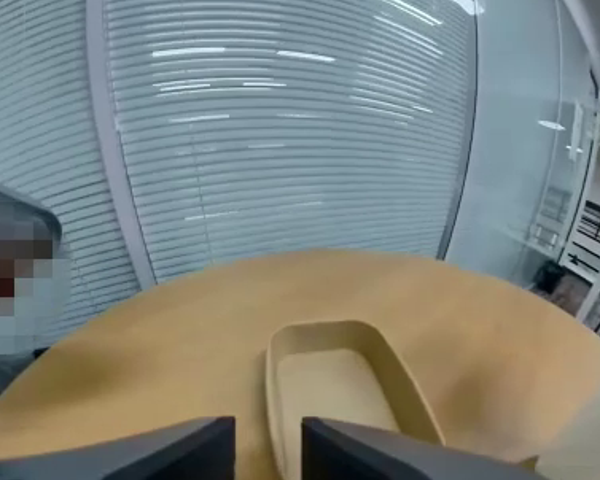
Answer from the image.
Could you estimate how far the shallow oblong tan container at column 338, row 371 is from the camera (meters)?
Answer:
0.233 meters
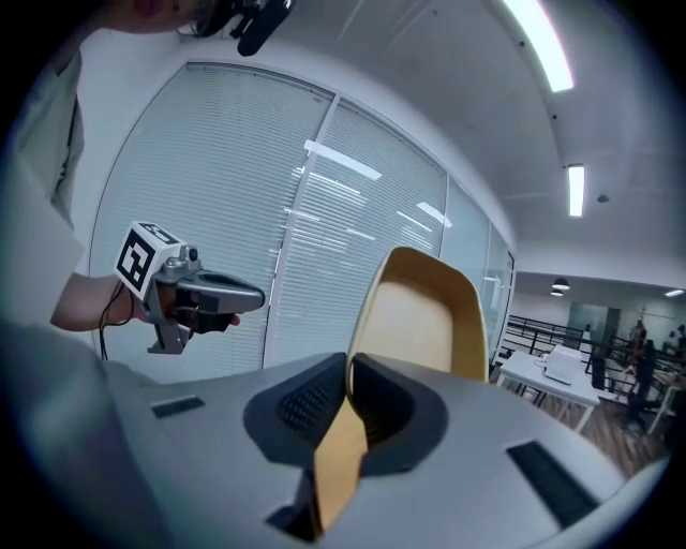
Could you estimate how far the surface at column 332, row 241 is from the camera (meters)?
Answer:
0.829 meters
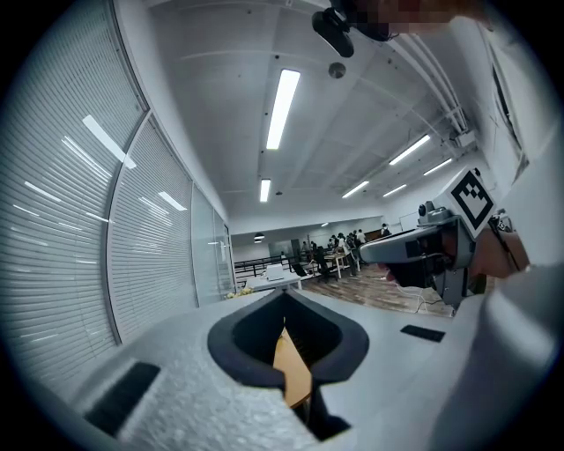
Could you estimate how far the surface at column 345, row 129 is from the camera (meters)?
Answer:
2.686 meters
